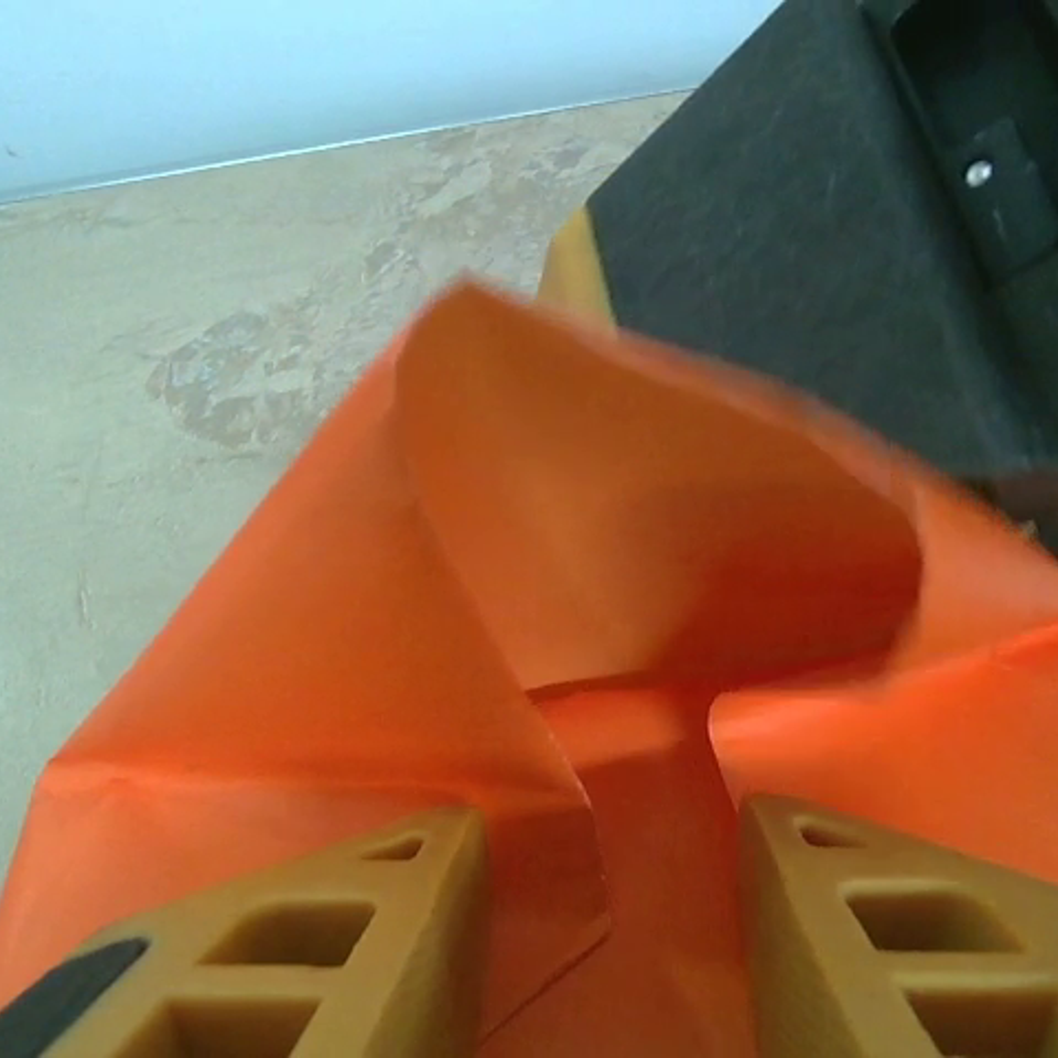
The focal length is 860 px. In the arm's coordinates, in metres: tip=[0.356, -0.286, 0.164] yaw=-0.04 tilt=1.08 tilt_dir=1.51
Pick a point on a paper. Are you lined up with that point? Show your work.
Paper: pixel (631, 505)
Going straight down, the gripper lands at: (585, 1009)
Error right in the image ≈ 0.001 m
Error up in the image ≈ 0.025 m
Image right, in the arm's axes = (cos(yaw), sin(yaw)) = (cos(-0.04), sin(-0.04)) = (0.999, -0.040)
Image up, in the arm's axes = (-sin(yaw), cos(yaw)) = (0.040, 0.999)
Move = error right × image right + error up × image up = 0.001 × (0.999, -0.040) + 0.025 × (0.040, 0.999) = (0.002, 0.025) m
Target = tip + move = (0.356, -0.286) + (0.002, 0.025) = (0.358, -0.261) m
Distance to move = √(0.002² + 0.025²) = 0.025 m
Lined up (within 0.02 m)? 0.025 ≥ 0.02, so no
